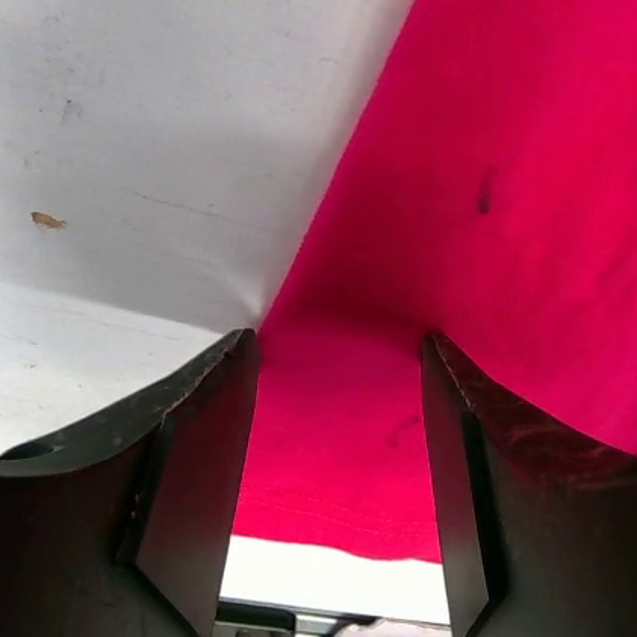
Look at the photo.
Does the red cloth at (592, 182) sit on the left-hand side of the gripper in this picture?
no
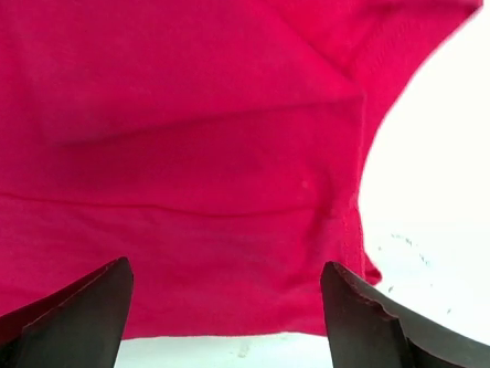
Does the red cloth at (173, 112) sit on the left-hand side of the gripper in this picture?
yes
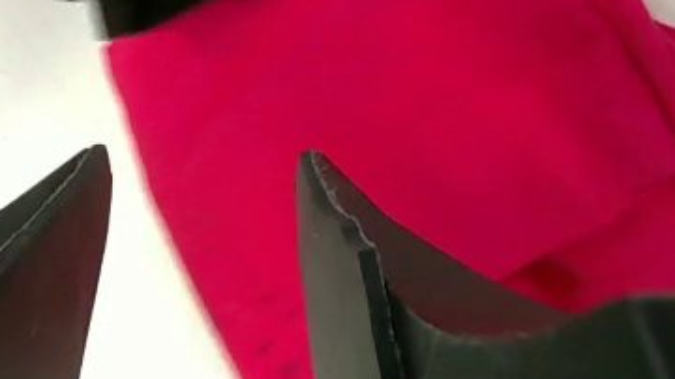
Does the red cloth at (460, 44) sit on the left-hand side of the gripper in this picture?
no
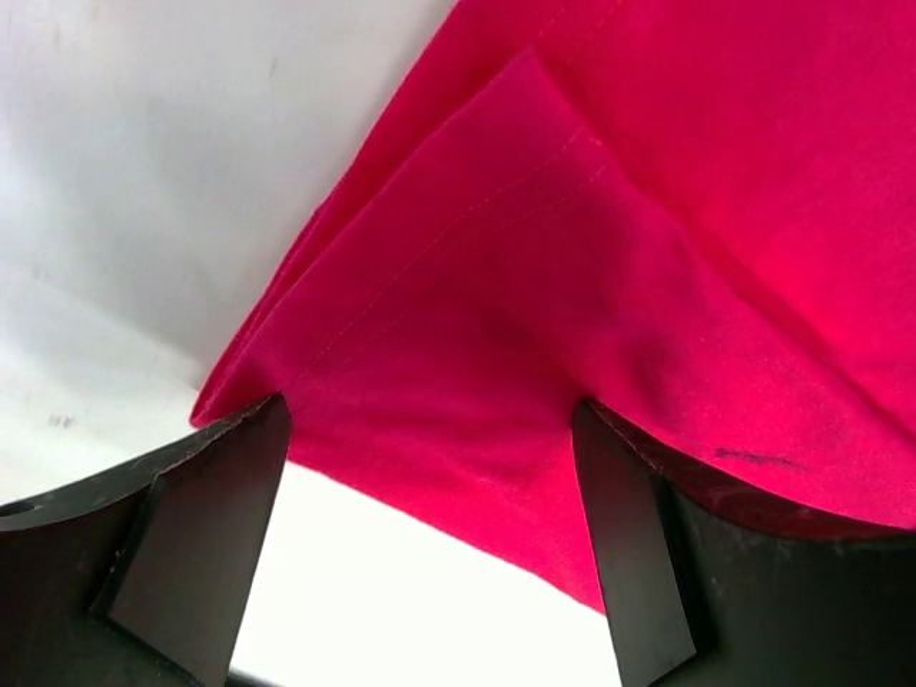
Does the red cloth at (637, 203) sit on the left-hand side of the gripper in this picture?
no
